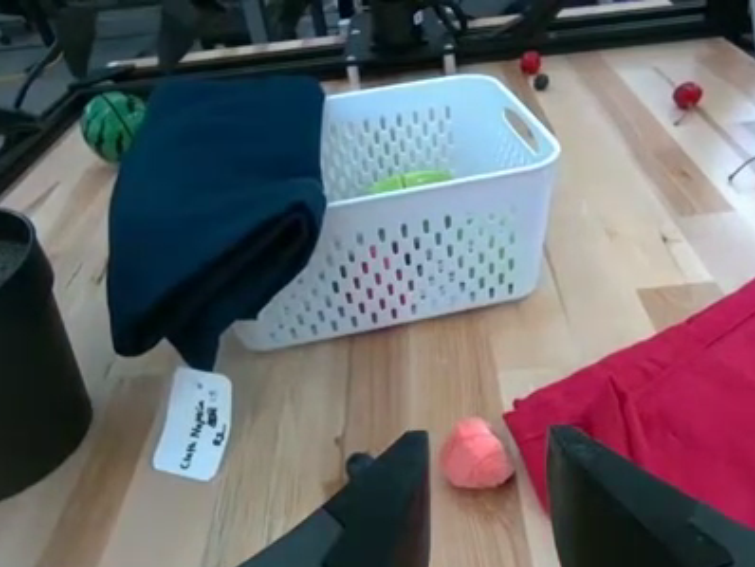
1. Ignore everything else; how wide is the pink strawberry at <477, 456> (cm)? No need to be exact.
3 cm
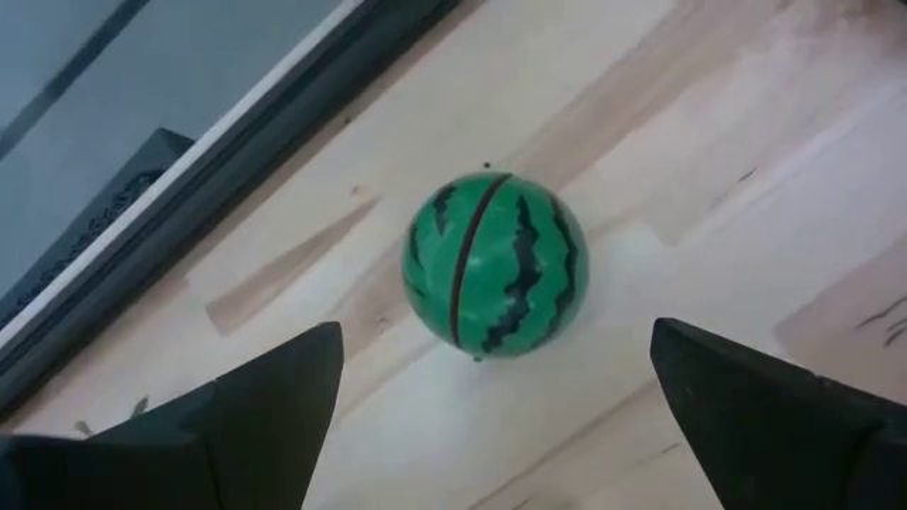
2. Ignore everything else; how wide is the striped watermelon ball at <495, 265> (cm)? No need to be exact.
6 cm
